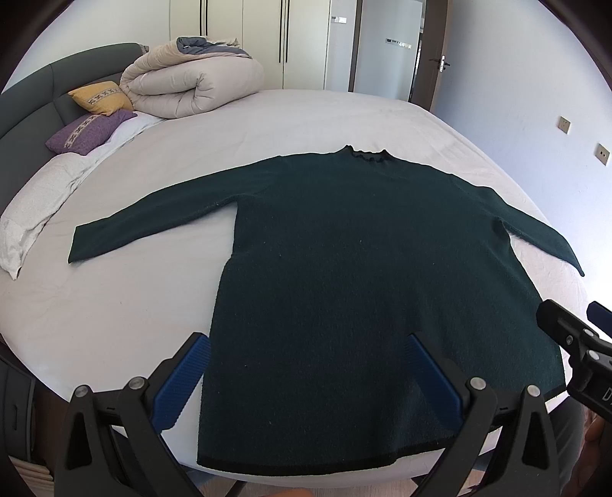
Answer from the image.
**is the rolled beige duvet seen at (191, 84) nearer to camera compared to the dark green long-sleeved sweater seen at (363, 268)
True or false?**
false

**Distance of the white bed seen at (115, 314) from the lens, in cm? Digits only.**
21.6

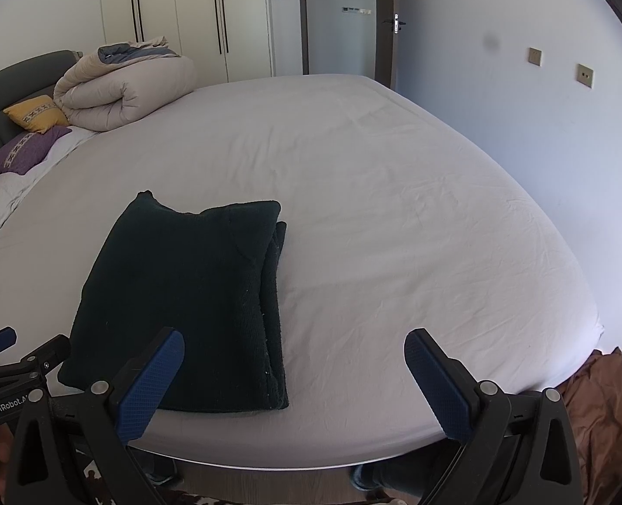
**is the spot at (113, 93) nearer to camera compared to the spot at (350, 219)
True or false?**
false

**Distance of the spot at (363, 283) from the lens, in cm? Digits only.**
23.0

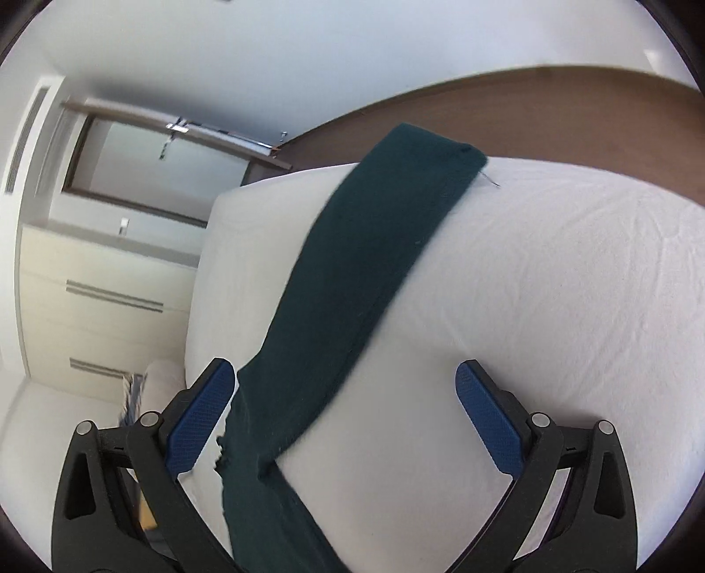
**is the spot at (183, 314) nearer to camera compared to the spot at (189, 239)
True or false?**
true

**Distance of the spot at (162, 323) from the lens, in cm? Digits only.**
216.2

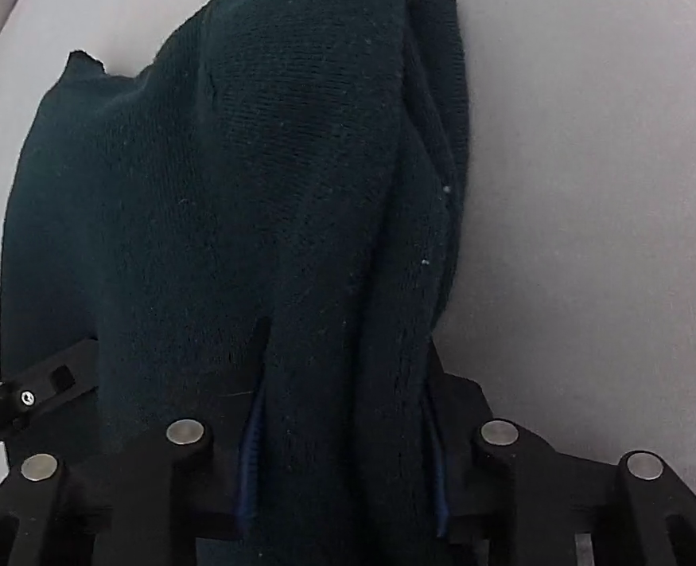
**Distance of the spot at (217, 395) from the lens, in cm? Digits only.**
9.3

